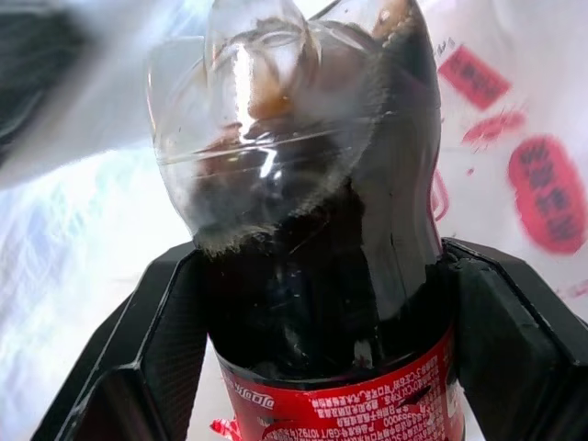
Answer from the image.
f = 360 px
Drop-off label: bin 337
Not the pixel distance, the real one: how far is the dark cola bottle seen at (313, 174) from the spot at (345, 322)? Round it.
0.03m
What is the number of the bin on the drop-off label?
Bin 337
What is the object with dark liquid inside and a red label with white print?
It is a plastic bottle of a dark drink that looks like cola.
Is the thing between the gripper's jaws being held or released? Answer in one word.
Held
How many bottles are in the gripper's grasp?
There is one bottle in the gripper's grasp.
